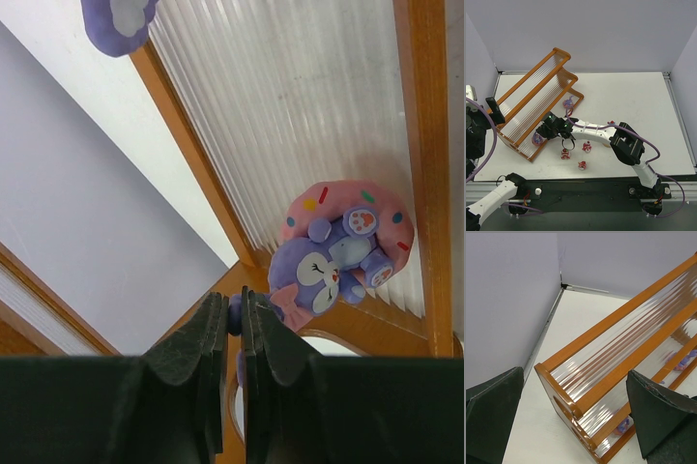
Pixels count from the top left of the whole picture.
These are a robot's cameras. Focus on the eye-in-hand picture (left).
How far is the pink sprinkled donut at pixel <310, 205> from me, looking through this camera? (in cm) Around 17.4 cm
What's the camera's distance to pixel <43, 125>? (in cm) Around 47.3 cm
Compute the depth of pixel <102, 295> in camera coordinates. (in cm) Around 46.5 cm
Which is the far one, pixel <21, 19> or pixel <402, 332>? Pixel <21, 19>
